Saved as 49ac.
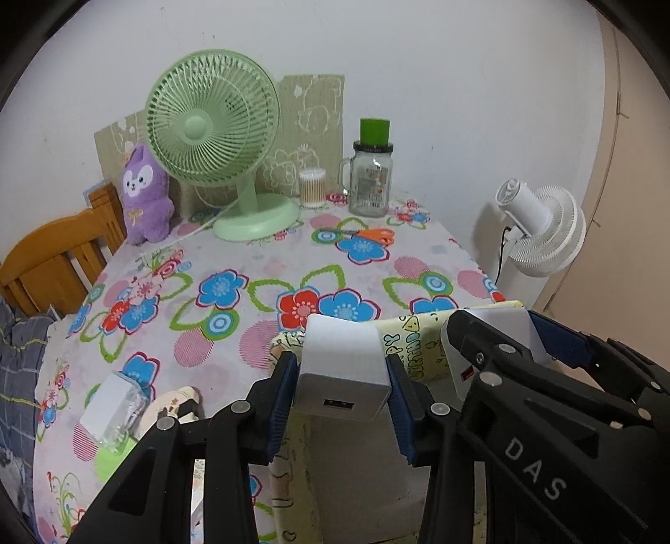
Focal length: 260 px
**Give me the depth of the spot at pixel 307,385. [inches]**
I'd estimate 3.8 inches.

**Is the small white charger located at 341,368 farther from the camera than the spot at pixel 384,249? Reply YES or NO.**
NO

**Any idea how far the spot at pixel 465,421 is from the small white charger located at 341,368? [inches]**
About 2.1 inches.

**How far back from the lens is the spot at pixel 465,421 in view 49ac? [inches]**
Approximately 2.3 inches.

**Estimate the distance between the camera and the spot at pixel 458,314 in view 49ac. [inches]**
Around 4.6 inches.

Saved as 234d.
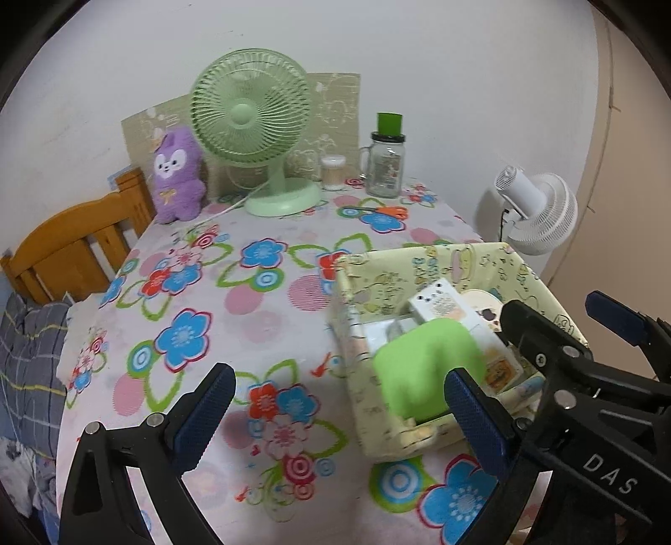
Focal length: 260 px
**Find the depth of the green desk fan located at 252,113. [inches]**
Estimated at 11.8 inches.

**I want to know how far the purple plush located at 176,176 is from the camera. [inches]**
Maybe 17.0 inches.

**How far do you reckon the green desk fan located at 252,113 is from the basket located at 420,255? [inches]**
Somewhere around 12.5 inches.

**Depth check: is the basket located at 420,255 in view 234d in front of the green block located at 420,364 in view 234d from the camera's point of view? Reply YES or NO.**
NO

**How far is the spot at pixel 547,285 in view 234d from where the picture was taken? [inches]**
41.0 inches or so.

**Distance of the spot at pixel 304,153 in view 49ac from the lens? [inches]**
Roughly 19.9 inches from the viewpoint.

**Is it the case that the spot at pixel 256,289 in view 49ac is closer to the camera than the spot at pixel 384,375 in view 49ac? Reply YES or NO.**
NO

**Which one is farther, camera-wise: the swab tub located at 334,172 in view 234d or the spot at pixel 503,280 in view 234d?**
That's the swab tub located at 334,172 in view 234d.

